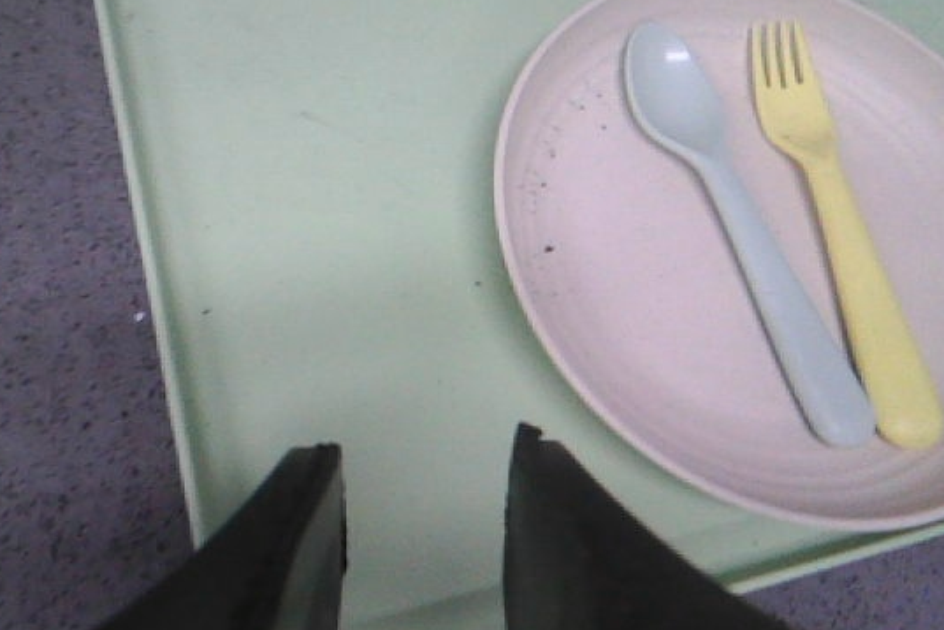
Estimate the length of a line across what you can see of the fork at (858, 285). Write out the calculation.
True size: about 15.9 cm
Endpoints: (762, 25), (918, 447)
Size in pixels = sqrt((918 - 762)^2 + (447 - 25)^2) = 450 px
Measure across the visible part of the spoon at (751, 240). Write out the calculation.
True size: about 15.6 cm
Endpoints: (633, 31), (864, 438)
Size in pixels = sqrt((864 - 633)^2 + (438 - 31)^2) = 468 px
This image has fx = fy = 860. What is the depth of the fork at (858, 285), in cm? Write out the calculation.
Depth = focal length * true size / size in pixels = 860 * 15.9 / 450 = 30.4 cm
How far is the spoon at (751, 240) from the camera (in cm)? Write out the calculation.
Depth = focal length * true size / size in pixels = 860 * 15.6 / 468 = 28.7 cm
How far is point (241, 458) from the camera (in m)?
0.245
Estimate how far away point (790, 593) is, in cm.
26.0
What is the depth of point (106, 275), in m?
0.259
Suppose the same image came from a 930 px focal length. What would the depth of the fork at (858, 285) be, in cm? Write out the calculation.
Depth = focal length * true size / size in pixels = 930 * 15.9 / 450 = 32.9 cm
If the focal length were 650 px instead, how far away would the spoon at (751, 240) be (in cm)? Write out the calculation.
Depth = focal length * true size / size in pixels = 650 * 15.6 / 468 = 21.7 cm
